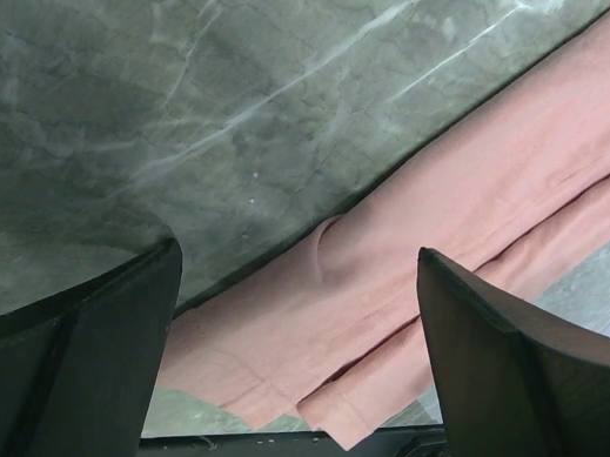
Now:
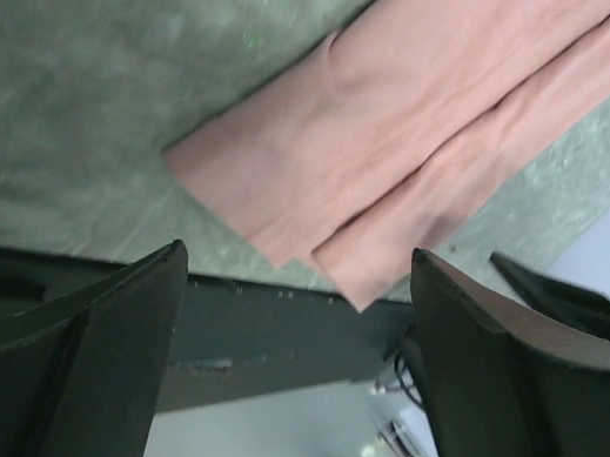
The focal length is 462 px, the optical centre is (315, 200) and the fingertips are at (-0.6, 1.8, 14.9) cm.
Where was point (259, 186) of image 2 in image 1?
[239, 362]
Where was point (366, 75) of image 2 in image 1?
[359, 253]
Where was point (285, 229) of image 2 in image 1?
[266, 394]
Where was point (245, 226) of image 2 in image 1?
[221, 398]
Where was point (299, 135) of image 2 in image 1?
[285, 312]
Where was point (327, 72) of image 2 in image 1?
[318, 254]
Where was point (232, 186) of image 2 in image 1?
[207, 367]
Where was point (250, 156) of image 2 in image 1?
[231, 337]
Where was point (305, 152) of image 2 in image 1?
[290, 326]
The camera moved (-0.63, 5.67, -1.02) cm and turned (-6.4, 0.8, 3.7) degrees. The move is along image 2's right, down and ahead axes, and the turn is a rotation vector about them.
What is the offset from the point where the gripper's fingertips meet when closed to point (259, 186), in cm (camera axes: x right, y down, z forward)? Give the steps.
In image 1: (239, 362)
Lens distortion: small
With the camera's turn undone = (239, 362) rotated by (6.4, -0.8, -3.7) degrees = (244, 311)
Shift in y = 311 - 186 = 125 px
Pixels from centre = 311 - 200 = 111 px
Depth = (focal length · move down - pixels from centre · move ahead) / shift = (462 · 5.67 - 111 · (-1.02)) / 125 = (2619.54 - (-113.22)) / 125 = 2732.76 / 125 = 21.9 cm
Right of the camera = (x - centre x) · depth / focal length = (259 - 315) · 21.9 / 462 = -2.7 cm
Down from the camera = (y - centre y) · depth / focal length = (186 - 200) · 21.9 / 462 = -0.7 cm
Offset = (right, down, depth) - fingertips = (-2.7, -0.7, 21.9) - (-0.6, 1.8, 14.9) = (-2.1, -2.5, 7.0) cm
Is that point where the fingertips would close? no
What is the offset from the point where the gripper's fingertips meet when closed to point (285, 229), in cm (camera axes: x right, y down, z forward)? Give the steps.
In image 1: (266, 394)
Lens distortion: small
With the camera's turn undone = (266, 394) rotated by (6.4, -0.8, -3.7) degrees = (272, 339)
Shift in y = 339 - 229 = 110 px
Pixels from centre = 339 - 200 = 139 px
Depth = (focal length · move down - pixels from centre · move ahead) / shift = (462 · 5.67 - 139 · (-1.02)) / 110 = (2619.54 - (-141.78)) / 110 = 2761.32 / 110 = 25.1 cm
Right of the camera = (x - centre x) · depth / focal length = (285 - 315) · 25.1 / 462 = -1.6 cm
Down from the camera = (y - centre y) · depth / focal length = (229 - 200) · 25.1 / 462 = 1.6 cm
Offset = (right, down, depth) - fingertips = (-1.6, 1.6, 25.1) - (-0.6, 1.8, 14.9) = (-1.0, -0.2, 10.2) cm
Is that point where the fingertips would close? no
